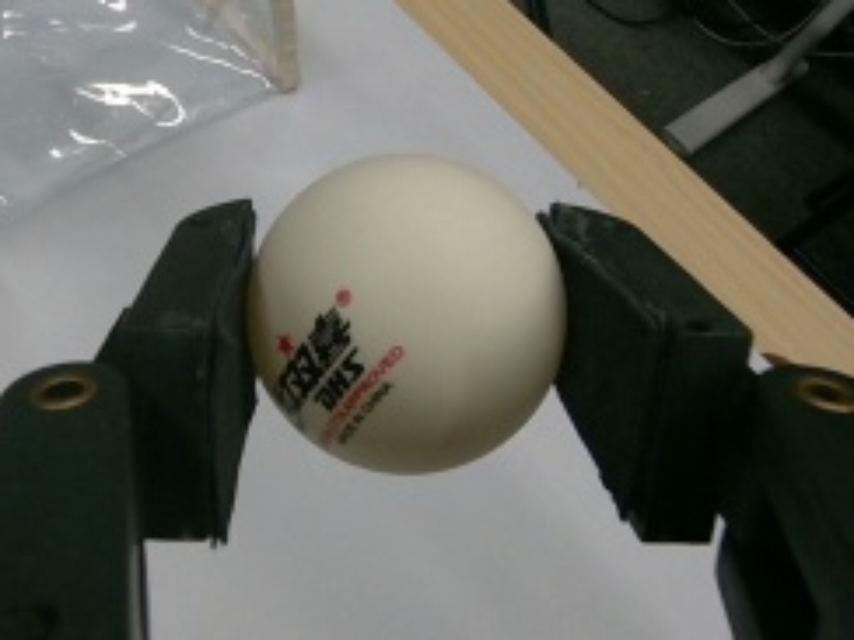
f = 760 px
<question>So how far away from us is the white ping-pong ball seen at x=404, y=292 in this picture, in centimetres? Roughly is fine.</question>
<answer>Roughly 8 cm.</answer>
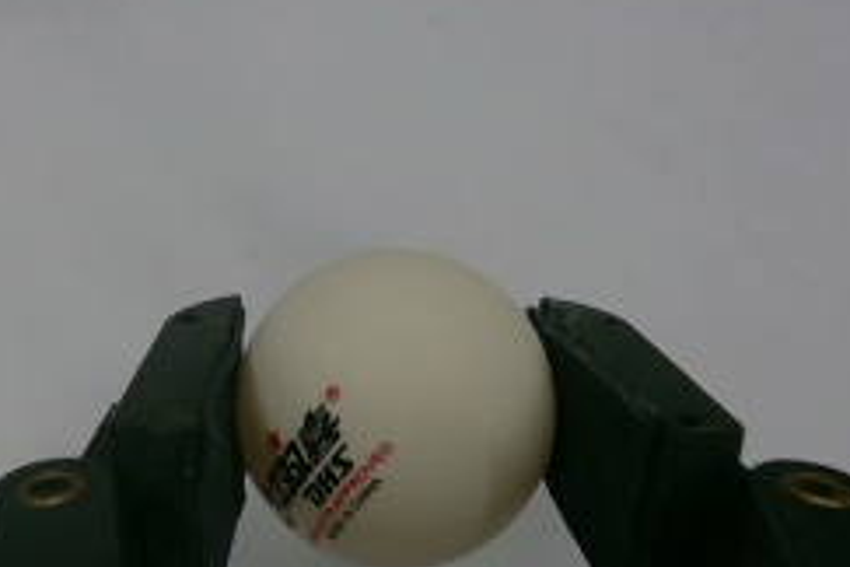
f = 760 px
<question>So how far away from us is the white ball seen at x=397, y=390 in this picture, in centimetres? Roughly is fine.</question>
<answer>Roughly 7 cm.</answer>
